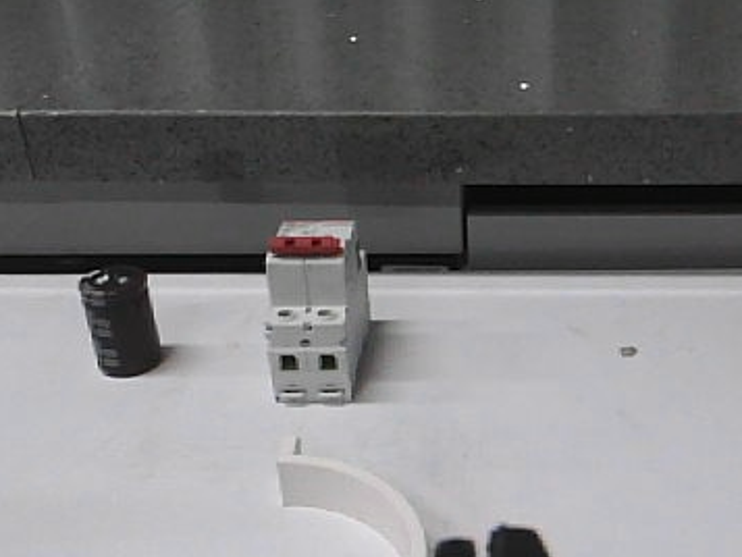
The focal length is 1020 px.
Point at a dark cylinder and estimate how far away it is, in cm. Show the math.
Pixel: (115, 296)
Edges: (110, 266), (130, 375)
Size in the image = √((130 - 110)² + (375 - 266)²) = 111 px
Physical size ≈ 5.2 cm
Depth = focal length · physical size / size in the image = 1020 · 5.2 / 111 = 47.8 cm
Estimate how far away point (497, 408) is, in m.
0.465
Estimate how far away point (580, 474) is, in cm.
42.1
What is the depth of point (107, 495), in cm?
41.5
